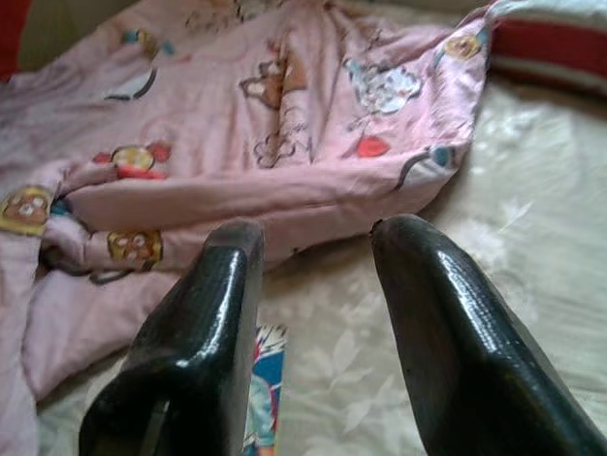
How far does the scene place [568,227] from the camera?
558 millimetres

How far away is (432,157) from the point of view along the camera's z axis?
554mm

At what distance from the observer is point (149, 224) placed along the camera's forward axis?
47.2 cm

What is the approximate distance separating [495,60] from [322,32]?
0.42 m

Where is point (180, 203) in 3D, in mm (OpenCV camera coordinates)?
(-147, -29, 463)

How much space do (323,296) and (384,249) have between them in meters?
0.39

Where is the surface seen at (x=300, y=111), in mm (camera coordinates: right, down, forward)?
(-7, -205, 680)

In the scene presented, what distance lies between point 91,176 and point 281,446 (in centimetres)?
40.8

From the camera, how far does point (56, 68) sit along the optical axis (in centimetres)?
78.6

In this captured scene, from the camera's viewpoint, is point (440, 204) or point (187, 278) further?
point (440, 204)

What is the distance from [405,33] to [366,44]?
4.36 inches

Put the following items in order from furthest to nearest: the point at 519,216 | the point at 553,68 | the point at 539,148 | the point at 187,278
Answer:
the point at 553,68
the point at 539,148
the point at 519,216
the point at 187,278

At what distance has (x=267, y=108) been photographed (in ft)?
2.47

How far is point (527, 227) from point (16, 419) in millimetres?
631

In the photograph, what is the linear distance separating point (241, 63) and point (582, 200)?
0.71 m

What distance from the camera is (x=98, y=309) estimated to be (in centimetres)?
41.7

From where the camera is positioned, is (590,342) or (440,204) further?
(440,204)

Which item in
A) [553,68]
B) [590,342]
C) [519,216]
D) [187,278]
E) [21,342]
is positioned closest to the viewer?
[187,278]

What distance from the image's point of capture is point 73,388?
1.269 feet

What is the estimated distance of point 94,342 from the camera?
39.5cm

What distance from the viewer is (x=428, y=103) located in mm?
750

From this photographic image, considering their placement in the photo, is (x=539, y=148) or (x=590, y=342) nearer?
(x=590, y=342)

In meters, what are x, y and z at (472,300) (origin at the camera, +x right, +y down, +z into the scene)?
(0.027, 0.012, 0.062)
